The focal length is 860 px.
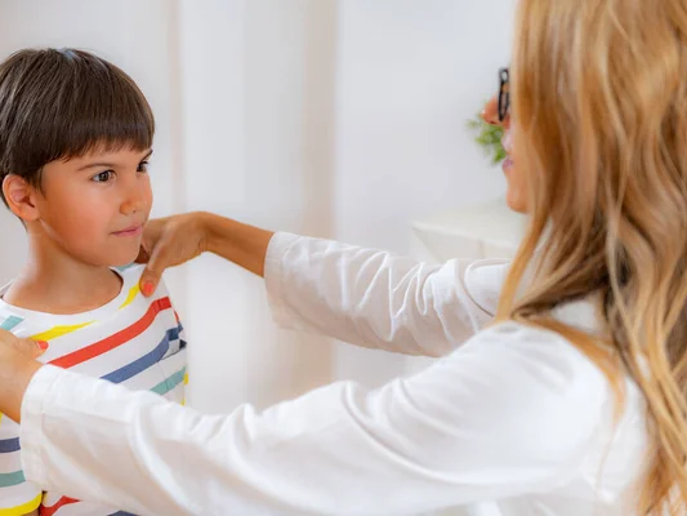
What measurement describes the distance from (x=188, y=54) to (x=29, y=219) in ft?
1.97

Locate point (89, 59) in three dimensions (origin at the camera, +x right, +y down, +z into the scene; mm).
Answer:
(-284, -221, 967)

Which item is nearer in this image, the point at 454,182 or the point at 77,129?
the point at 77,129

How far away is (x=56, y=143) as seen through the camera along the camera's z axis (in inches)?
36.2

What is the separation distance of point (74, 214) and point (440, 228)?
665 mm

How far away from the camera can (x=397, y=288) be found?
1121 mm

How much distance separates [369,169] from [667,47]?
3.54 ft

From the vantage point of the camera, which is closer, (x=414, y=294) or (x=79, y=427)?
(x=79, y=427)

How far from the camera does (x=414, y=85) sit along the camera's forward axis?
5.50 ft

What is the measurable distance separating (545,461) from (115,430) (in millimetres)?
359

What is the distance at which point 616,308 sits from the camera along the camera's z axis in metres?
0.70

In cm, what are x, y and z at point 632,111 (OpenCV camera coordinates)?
(22, -11, 66)

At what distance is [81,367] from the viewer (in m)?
0.99

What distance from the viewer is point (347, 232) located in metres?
1.76

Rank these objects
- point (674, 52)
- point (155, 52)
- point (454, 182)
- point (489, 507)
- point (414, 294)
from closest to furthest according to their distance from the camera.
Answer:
point (674, 52)
point (489, 507)
point (414, 294)
point (155, 52)
point (454, 182)

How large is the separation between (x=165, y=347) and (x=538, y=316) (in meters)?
0.54

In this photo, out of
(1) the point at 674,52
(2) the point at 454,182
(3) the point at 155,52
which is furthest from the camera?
(2) the point at 454,182

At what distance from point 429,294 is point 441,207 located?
2.29 feet

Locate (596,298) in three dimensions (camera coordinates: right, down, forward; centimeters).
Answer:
(21, 3, 72)

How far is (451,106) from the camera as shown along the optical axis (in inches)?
66.9

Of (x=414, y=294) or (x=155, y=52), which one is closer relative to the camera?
(x=414, y=294)

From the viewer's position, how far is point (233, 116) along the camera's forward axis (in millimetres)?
1538

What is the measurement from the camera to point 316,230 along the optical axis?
1.73 metres
